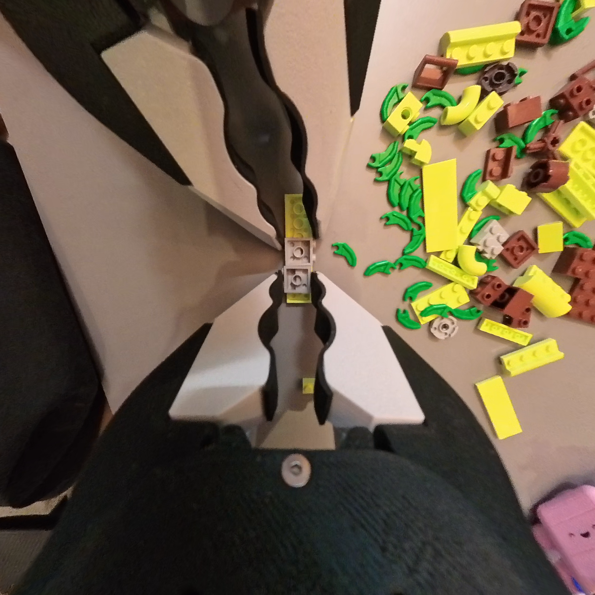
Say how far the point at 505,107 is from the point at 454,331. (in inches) approximately 4.9 in
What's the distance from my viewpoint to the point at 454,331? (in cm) approximately 16.0 cm
